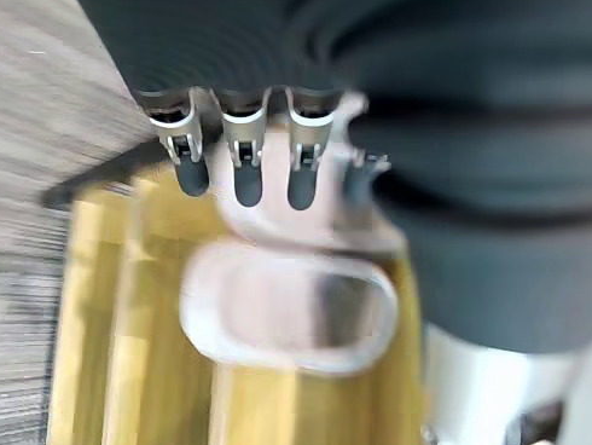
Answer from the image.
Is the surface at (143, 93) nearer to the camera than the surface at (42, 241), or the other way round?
The surface at (143, 93) is the nearer one.

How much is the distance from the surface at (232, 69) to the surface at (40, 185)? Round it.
Around 0.62 metres, point to point.

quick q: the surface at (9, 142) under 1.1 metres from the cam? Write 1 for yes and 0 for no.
1

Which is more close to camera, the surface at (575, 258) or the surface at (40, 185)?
The surface at (575, 258), I think.

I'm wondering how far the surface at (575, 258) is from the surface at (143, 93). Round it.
About 0.10 metres apart.

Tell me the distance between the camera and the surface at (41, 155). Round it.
The depth is 0.58 metres.

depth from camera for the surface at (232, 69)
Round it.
0.08 metres from the camera.

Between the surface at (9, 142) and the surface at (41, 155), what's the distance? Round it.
That's roughly 0.04 metres.

